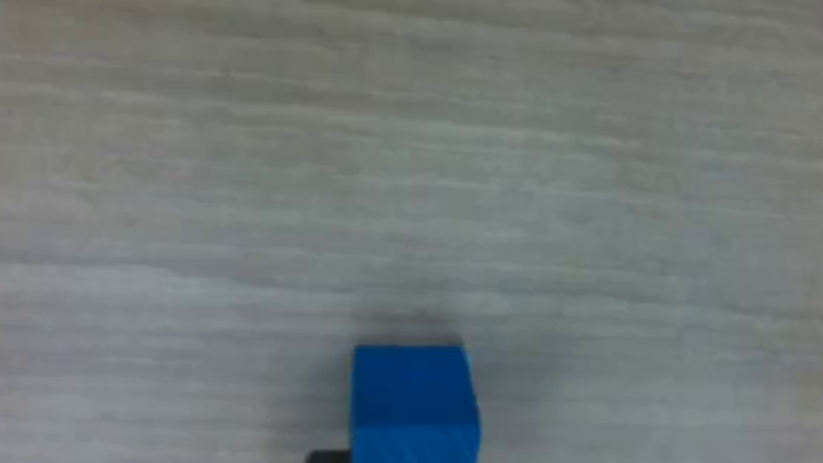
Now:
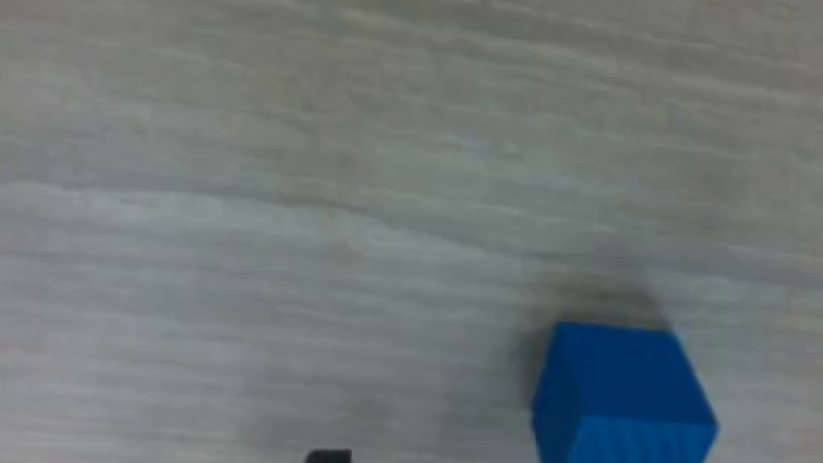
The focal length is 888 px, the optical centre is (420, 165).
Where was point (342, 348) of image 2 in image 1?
[163, 388]
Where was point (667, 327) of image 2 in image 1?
[457, 341]
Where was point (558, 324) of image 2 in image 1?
[356, 348]
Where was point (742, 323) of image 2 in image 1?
[521, 331]
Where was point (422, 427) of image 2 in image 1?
[252, 453]
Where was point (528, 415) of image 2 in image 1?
[347, 432]
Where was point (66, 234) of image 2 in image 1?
out of view
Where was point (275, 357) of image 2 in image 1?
[103, 402]
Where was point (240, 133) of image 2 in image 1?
[31, 207]
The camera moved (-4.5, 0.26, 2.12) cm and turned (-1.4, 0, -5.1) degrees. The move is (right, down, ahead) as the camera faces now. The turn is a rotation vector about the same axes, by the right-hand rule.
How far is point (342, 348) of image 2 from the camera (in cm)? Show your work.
Same point in image 1: (163, 388)
Lens distortion: small
With the camera's turn undone = (163, 388) rotated by (1.4, 0, 5.1) degrees = (147, 342)
Parallax in x = 147 − 342 = -195 px
Pixels from centre = 147 − 420 = -273 px
Depth = (focal length × move right − pixels from centre × move ahead) ÷ parallax = (888 × (-4.5) − (-273) × 2.12) ÷ (-195) = (-3996 − (-578.76)) ÷ (-195) = -3417.24 ÷ (-195) = 17.5 cm
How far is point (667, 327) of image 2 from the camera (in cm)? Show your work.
Same point in image 1: (457, 341)
Lens distortion: small
With the camera's turn undone = (457, 341) rotated by (1.4, 0, 5.1) degrees = (442, 321)
Parallax in x = 442 − 667 = -225 px
Pixels from centre = 442 − 420 = 22 px
Depth = (focal length × move right − pixels from centre × move ahead) ÷ parallax = (888 × (-4.5) − 22 × 2.12) ÷ (-225) = (-3996 − 46.64) ÷ (-225) = -4042.64 ÷ (-225) = 18.0 cm
